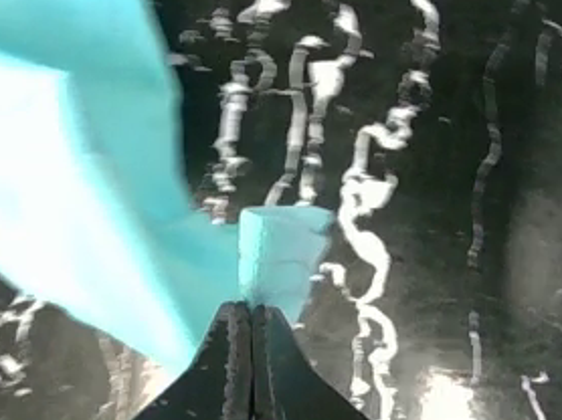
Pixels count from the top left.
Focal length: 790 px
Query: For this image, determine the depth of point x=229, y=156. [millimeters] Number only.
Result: 409
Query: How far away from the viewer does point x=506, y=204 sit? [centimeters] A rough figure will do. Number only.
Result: 38
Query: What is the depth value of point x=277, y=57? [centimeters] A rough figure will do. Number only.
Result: 40
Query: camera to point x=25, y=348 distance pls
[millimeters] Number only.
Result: 440
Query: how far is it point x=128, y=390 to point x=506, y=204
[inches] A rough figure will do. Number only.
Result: 9
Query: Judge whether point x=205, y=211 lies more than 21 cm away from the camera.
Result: Yes.
